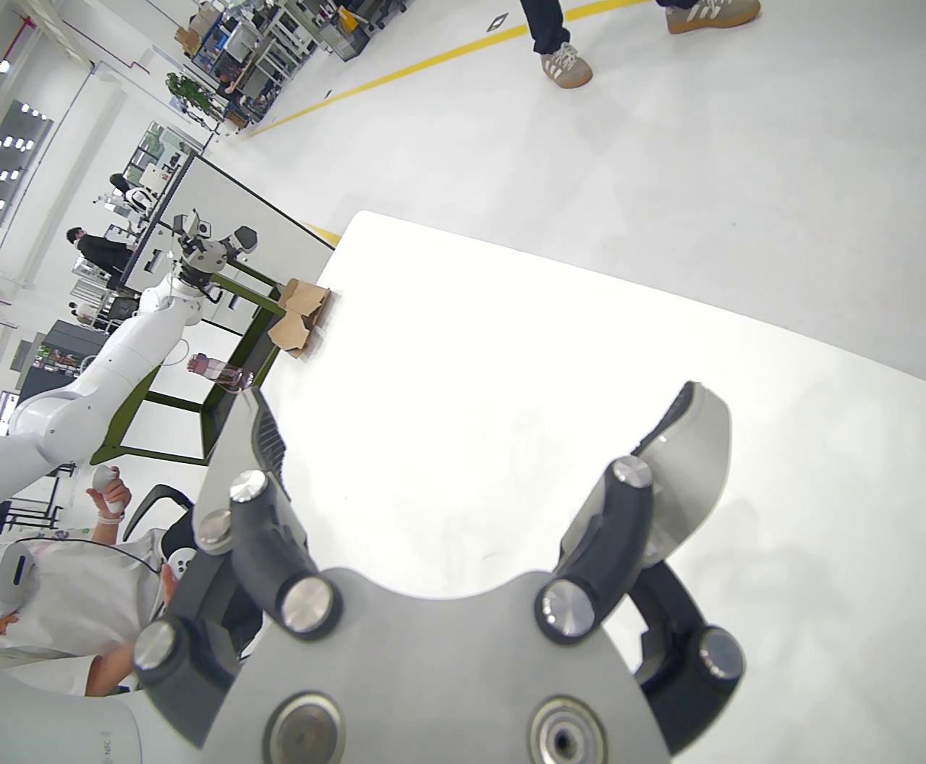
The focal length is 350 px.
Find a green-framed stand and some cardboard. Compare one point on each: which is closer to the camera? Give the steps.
Green-framed stand: pixel (255, 354), depth: about 130.3 cm
Cardboard: pixel (304, 301), depth: about 69.1 cm
Compare the depths: 69.1 < 130.3
Closer: cardboard
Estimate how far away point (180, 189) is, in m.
1.361
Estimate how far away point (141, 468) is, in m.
2.703
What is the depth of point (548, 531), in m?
0.303
